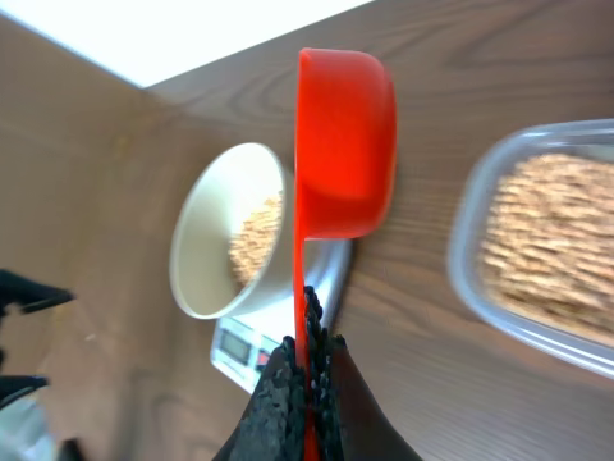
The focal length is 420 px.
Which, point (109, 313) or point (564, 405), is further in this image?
point (109, 313)

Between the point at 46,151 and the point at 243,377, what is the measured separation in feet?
2.678

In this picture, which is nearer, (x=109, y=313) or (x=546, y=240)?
(x=546, y=240)

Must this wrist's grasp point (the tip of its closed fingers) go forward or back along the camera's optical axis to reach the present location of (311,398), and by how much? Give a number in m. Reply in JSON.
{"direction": "back", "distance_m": 0.019}

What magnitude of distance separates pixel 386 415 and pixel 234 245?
23.4 centimetres

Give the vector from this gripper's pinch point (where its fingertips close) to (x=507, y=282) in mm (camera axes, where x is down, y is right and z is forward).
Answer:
(-5, 116, 143)

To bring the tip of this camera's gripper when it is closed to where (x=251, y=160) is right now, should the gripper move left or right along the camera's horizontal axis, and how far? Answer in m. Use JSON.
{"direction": "left", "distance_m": 0.052}

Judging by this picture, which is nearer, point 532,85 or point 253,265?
point 532,85

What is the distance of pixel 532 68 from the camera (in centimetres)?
32.4

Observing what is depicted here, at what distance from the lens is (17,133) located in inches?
35.71

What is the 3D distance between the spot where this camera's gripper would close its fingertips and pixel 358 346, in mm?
281

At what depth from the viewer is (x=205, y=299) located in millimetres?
412

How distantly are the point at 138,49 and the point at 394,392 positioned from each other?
815 mm

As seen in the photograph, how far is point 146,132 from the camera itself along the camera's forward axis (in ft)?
3.095

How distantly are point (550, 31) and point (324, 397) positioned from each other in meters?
0.361

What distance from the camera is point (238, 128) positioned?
633mm

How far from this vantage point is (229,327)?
471 mm

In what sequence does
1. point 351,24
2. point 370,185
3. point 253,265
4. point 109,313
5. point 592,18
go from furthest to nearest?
point 109,313 → point 351,24 → point 253,265 → point 592,18 → point 370,185

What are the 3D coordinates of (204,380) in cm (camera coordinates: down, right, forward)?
(18.5, -12.7, 50.9)

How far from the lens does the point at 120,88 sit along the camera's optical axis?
1021 mm

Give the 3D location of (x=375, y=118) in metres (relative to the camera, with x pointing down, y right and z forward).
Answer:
(-0.027, 0.016, 0.100)

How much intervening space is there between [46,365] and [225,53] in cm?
83.1

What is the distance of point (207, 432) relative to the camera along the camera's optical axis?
1.555 feet

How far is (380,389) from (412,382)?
0.030 metres

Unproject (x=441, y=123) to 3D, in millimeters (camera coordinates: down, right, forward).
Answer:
(-95, 119, 369)

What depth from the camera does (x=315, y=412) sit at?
0.235 ft

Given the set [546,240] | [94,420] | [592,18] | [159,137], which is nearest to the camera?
[546,240]
